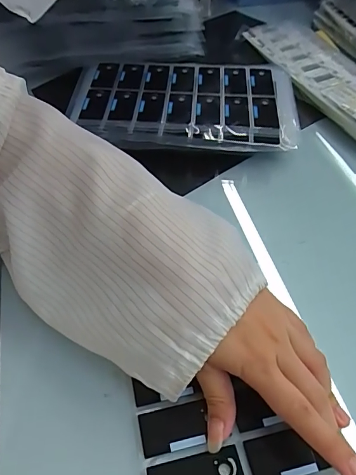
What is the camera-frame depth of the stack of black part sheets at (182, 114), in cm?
46.5
